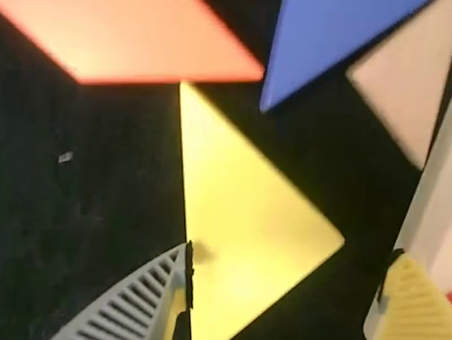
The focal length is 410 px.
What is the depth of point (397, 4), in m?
0.099
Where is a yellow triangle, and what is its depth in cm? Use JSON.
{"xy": [240, 244], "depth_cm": 12.4}
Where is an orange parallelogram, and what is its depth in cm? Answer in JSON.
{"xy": [115, 27], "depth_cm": 10.4}
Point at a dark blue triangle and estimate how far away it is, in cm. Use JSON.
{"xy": [348, 20], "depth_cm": 10.0}
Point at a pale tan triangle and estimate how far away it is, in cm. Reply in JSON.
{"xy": [410, 82], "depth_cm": 10.7}
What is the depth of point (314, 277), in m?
0.138
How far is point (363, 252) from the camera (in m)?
0.133
